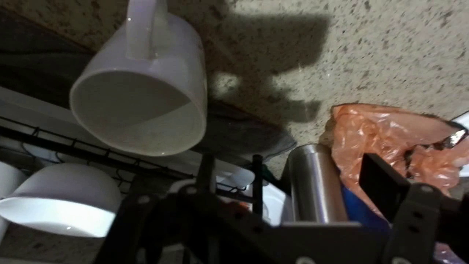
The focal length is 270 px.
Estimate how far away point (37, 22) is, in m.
0.258
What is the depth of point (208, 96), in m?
0.337
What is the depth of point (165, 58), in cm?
19.9
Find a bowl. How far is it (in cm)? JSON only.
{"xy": [62, 198], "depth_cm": 30.0}
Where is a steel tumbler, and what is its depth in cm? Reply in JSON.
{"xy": [317, 179], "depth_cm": 38.7}
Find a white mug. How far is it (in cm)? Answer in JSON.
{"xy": [165, 55], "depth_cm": 20.1}
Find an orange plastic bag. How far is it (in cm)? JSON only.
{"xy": [388, 125], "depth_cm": 34.5}
